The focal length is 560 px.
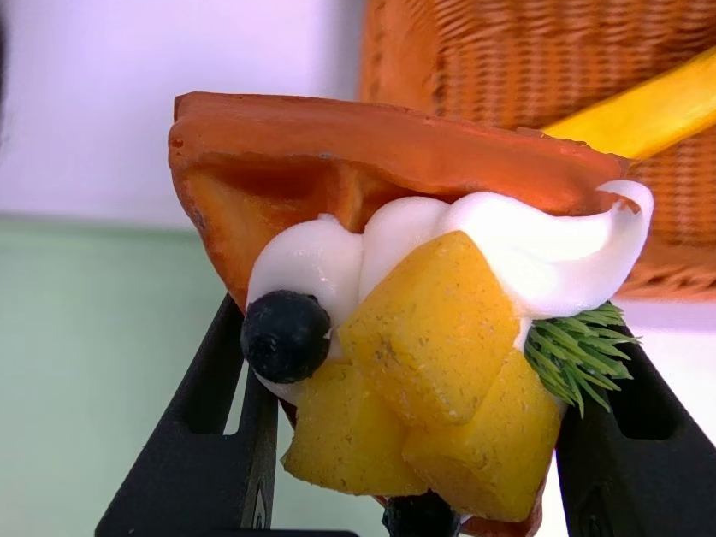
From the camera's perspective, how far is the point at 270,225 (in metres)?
0.101

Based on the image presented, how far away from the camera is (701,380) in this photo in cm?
30.7

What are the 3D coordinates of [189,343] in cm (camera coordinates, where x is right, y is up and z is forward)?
(-9.8, -4.4, 32.1)

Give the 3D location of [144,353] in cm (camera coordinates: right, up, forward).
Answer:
(-12.4, -5.0, 32.1)

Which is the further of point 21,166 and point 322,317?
point 21,166

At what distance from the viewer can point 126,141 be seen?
1.143 ft

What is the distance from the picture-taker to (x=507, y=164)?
0.095 meters

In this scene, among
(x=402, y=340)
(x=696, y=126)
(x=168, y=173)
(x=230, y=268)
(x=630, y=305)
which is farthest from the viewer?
(x=168, y=173)

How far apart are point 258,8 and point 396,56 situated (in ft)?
0.479

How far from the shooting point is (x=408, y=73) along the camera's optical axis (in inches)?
11.03

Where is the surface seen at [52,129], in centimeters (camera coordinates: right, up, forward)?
(-19.3, 8.8, 35.2)

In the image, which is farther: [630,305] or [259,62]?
[259,62]

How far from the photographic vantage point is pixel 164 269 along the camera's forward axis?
12.97 inches

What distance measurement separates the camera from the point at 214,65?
35.5cm

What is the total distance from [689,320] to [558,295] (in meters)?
0.279

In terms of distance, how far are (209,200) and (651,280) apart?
20.2cm

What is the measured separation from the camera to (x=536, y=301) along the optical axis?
0.085m

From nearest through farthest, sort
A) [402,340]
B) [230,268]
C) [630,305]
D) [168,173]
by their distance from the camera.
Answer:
[402,340] < [230,268] < [630,305] < [168,173]

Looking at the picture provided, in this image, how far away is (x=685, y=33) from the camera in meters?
0.316

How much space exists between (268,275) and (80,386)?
28.0 centimetres

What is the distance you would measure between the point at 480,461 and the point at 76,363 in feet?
1.001

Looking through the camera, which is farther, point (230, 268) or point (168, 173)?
point (168, 173)
